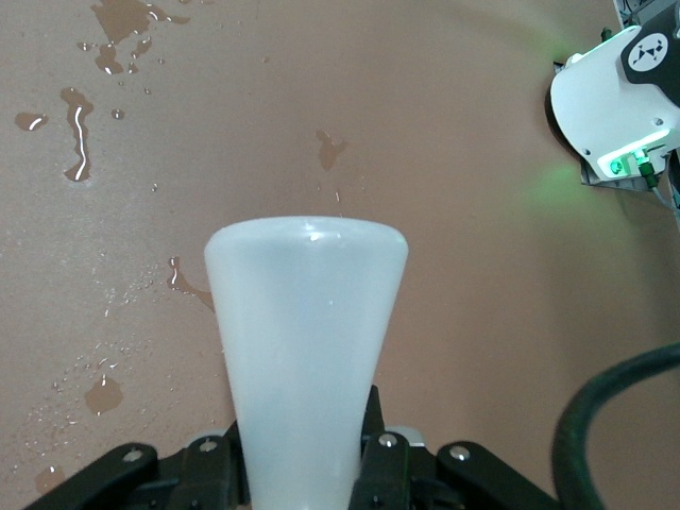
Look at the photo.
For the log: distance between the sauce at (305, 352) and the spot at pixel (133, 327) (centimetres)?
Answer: 21.1 centimetres.
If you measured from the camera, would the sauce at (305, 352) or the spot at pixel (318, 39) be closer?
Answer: The sauce at (305, 352).
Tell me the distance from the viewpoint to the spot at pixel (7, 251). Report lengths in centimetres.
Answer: 25.7 centimetres.
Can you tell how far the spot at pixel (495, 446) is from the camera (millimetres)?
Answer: 372 millimetres.
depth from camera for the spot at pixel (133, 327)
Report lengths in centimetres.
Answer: 27.6 centimetres.
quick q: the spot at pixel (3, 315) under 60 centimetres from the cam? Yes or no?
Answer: Yes.
